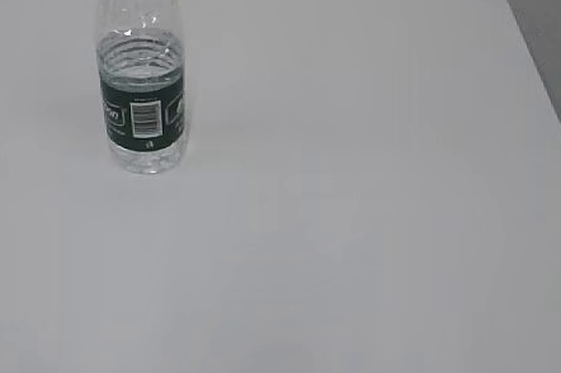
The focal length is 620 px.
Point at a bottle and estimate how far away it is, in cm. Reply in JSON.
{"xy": [140, 50], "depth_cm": 40.6}
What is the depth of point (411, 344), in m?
0.396
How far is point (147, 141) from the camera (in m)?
0.453
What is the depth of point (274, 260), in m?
0.433
